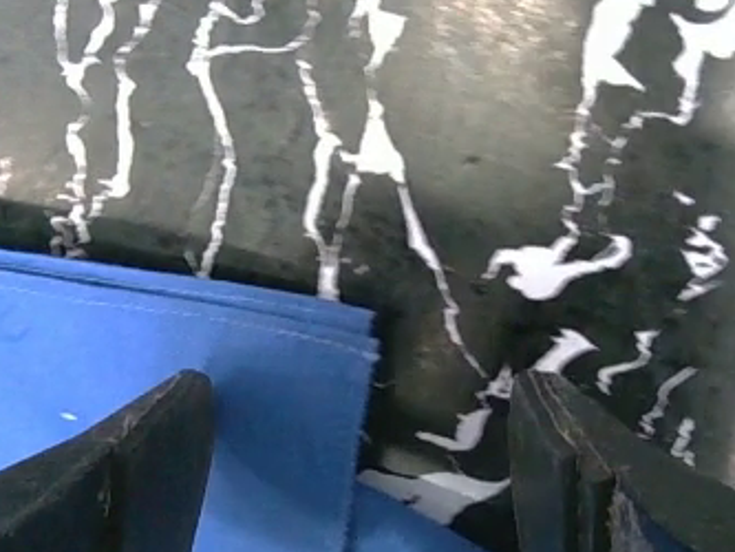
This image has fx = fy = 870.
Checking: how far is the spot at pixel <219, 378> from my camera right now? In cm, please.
around 15.6 centimeters

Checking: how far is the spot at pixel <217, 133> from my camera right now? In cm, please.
around 15.7 centimeters

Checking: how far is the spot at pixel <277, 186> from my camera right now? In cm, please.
around 15.6 centimeters

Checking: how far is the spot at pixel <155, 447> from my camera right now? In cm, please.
around 11.3 centimeters

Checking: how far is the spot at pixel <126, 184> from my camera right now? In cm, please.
around 16.5 centimeters

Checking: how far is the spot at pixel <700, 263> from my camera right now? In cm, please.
around 13.8 centimeters

